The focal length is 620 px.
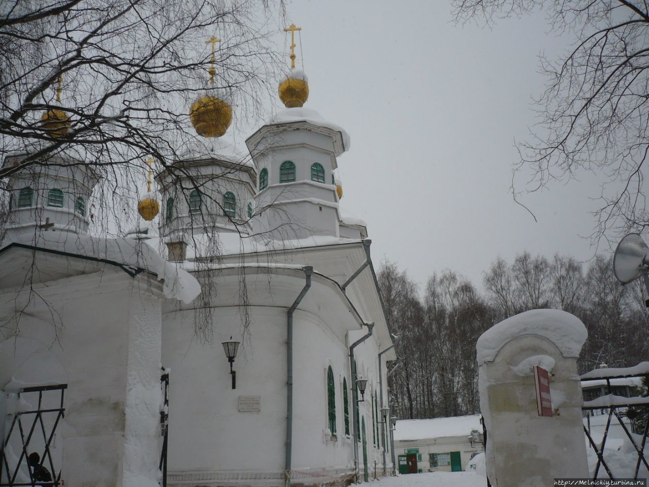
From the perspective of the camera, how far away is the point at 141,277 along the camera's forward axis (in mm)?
6508

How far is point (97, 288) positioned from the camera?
659cm

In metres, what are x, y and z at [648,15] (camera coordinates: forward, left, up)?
(5.79, -3.04, 2.14)

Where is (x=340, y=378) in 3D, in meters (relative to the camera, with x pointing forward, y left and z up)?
(14.69, -0.38, -3.20)

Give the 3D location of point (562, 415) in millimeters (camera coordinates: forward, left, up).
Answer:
(7152, -2755, -1992)

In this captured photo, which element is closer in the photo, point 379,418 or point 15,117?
point 15,117

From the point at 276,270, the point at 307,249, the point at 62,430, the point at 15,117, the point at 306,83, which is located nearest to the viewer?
the point at 15,117

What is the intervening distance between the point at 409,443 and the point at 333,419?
79.8 ft

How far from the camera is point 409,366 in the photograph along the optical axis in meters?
43.8

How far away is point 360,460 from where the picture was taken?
16688 mm

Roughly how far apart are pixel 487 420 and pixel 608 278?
3444 cm

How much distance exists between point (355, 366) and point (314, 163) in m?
6.17

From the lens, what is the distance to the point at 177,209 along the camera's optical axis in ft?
20.3

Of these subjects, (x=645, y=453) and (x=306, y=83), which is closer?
(x=645, y=453)

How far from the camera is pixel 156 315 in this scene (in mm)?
6820

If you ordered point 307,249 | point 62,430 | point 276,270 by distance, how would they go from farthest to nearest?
point 307,249 > point 276,270 > point 62,430

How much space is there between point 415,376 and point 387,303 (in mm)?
5898

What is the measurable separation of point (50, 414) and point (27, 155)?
14.5 feet

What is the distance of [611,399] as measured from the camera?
657cm

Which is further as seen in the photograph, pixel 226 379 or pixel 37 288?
pixel 226 379

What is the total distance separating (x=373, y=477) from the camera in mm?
19078

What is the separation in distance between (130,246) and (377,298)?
614 inches

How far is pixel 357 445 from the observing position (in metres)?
15.9
